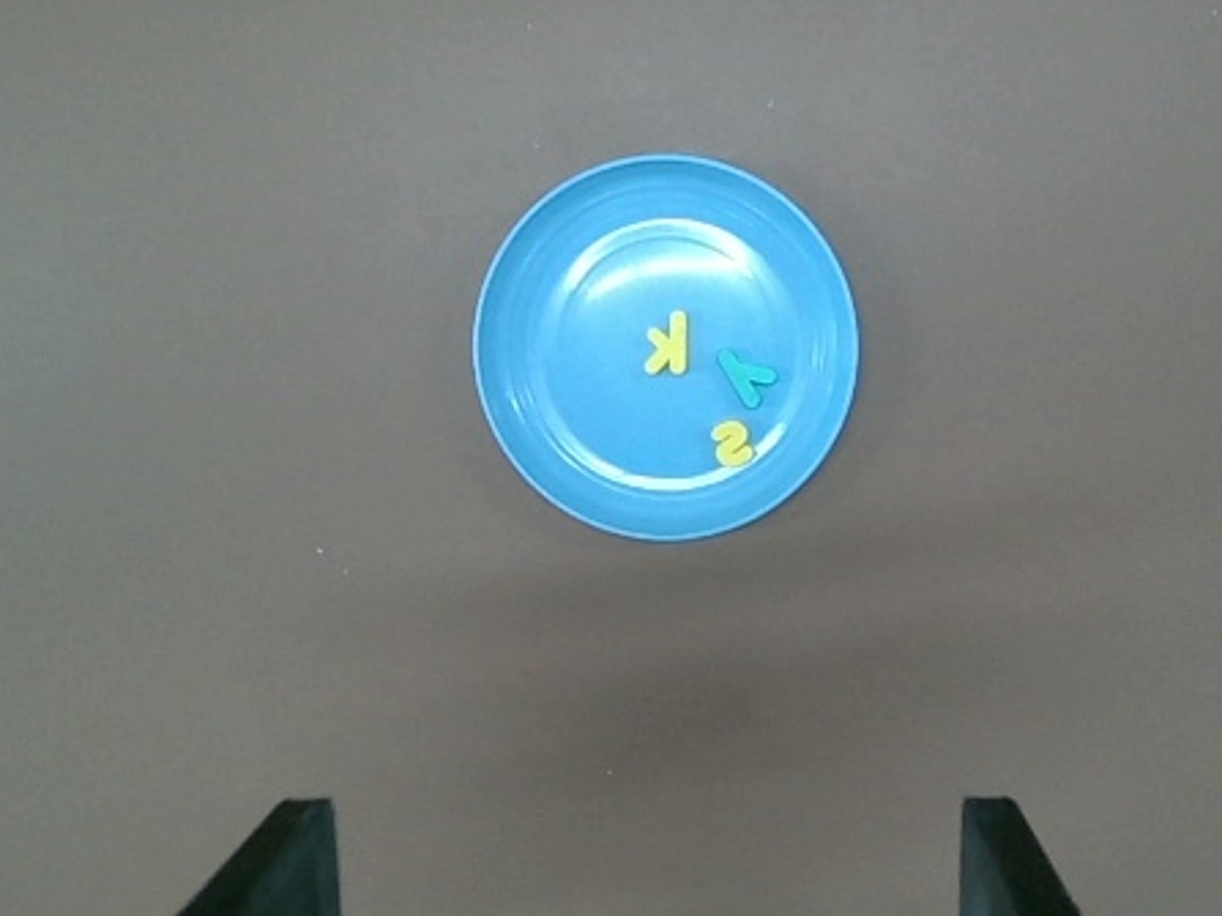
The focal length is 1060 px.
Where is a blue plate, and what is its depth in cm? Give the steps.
Location: (665, 326)
Opposite edges: (474, 348), (857, 348)
Apparent span = 857 - 474 = 383 px
Actual span ~ 19.7 cm
Distance from the camera = focal length * actual span / apparent span = 1060 * 19.7 / 383 = 54.5 cm
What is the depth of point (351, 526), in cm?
57.8
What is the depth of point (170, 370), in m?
0.570
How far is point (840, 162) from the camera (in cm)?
55.7
